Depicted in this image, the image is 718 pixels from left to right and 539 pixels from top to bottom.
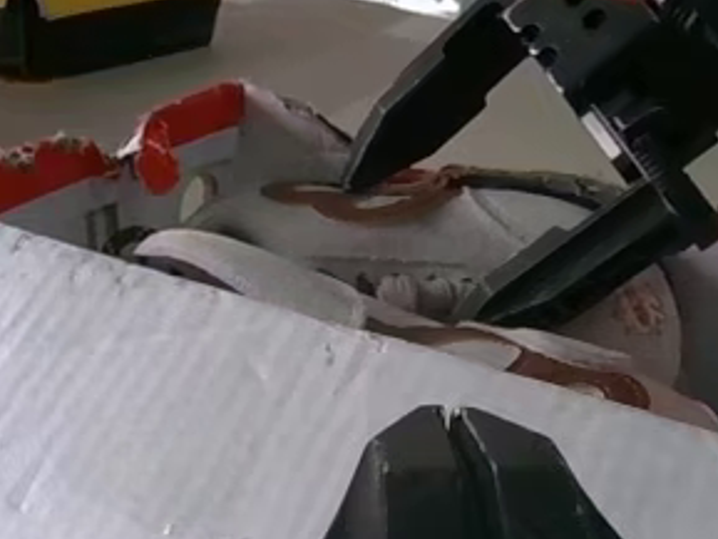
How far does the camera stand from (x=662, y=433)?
142mm

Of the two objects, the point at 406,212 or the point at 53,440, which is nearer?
the point at 53,440

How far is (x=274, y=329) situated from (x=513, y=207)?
0.14 m

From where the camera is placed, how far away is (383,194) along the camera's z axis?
0.29m

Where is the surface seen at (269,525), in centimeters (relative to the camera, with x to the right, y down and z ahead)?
(-1.3, 3.6, 13.6)

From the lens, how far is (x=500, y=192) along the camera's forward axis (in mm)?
288

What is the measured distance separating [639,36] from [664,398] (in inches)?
3.37

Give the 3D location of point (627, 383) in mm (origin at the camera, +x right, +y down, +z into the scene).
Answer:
(52, 22, 190)

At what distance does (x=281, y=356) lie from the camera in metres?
0.15

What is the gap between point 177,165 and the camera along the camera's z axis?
28.9 cm

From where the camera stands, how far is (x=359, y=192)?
11.60 inches

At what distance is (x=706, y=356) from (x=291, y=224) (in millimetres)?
120

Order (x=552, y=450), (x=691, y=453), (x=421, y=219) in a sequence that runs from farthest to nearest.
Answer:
1. (x=421, y=219)
2. (x=691, y=453)
3. (x=552, y=450)

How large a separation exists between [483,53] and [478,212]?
4.4 centimetres

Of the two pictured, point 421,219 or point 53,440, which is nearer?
point 53,440

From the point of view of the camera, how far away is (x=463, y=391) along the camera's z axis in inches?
5.69

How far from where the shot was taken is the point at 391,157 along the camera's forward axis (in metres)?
0.30

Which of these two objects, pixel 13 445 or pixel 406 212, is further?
pixel 406 212

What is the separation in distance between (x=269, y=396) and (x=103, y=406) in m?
0.03

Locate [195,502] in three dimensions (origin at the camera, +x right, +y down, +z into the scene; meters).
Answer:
(-0.024, 0.034, 0.140)

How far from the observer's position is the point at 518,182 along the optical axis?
11.37 inches

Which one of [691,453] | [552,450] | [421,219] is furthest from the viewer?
[421,219]

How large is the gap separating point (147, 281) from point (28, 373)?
0.082ft
